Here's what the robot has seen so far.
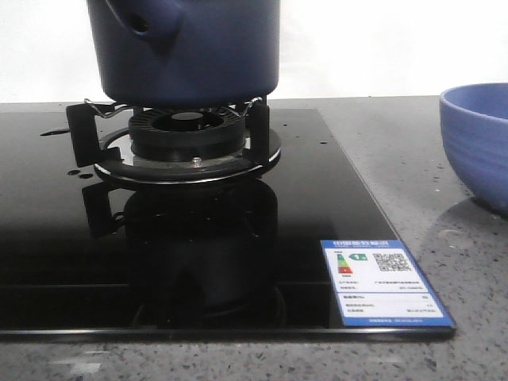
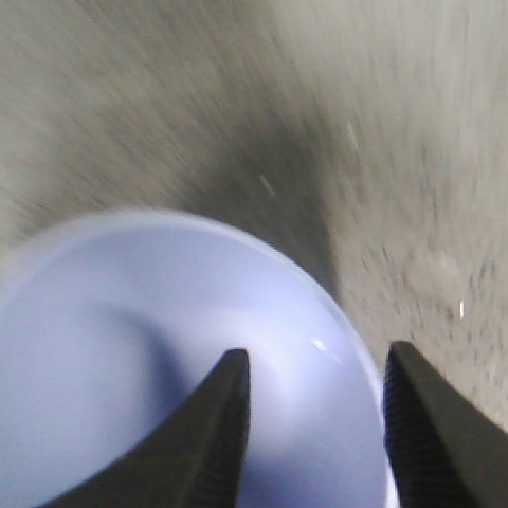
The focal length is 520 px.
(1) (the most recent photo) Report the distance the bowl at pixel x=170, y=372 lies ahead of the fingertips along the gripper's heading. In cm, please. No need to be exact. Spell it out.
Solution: ten centimetres
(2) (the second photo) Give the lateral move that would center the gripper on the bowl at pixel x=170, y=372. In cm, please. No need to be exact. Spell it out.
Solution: left by seven centimetres
